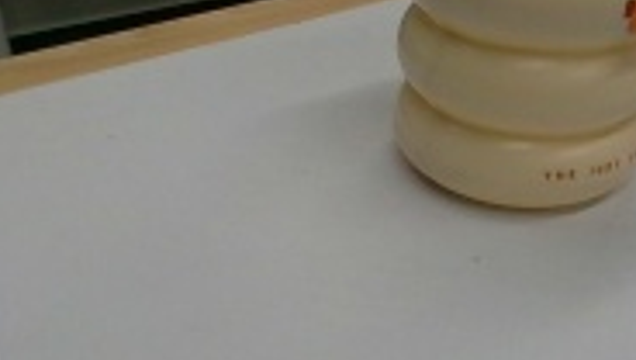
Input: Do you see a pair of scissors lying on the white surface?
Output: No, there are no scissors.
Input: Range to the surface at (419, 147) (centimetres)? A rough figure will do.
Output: Approximately 30 centimeters.
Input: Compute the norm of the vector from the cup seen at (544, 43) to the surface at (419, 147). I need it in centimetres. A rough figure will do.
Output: It comes to 7 centimeters.
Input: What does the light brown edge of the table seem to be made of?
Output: It looks like wood.
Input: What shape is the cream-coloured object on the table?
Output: Round, with stacked bulging rings.
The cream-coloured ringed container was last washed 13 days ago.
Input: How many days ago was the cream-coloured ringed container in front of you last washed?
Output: It was last washed 13 days ago.
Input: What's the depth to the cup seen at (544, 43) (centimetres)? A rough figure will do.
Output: That's 26 centimeters.
